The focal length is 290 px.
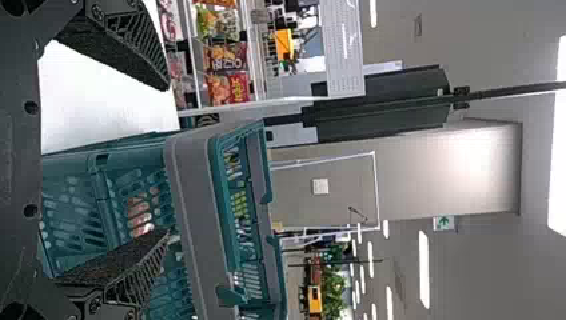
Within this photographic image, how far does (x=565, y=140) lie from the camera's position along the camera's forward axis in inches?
68.53

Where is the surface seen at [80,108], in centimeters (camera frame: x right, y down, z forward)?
(-31.0, -7.7, 43.9)

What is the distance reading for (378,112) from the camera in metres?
1.51

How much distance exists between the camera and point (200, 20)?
1.42m

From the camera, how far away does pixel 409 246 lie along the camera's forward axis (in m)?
4.87

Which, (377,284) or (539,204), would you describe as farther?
(377,284)

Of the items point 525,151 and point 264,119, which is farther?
point 525,151

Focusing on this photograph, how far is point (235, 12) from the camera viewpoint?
1503 millimetres

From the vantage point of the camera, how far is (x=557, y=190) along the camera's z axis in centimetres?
183.2

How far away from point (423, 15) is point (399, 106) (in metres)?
2.90

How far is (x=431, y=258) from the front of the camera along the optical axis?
13.094 ft

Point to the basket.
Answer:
(194, 219)

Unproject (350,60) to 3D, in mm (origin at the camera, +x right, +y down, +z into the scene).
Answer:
(349, -510, 1497)

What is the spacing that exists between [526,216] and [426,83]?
1.54m

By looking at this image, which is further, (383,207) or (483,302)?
(483,302)

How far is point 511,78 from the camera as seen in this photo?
7.244 ft

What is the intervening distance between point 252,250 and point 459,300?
12.128 ft

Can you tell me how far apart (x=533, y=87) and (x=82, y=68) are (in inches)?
71.20
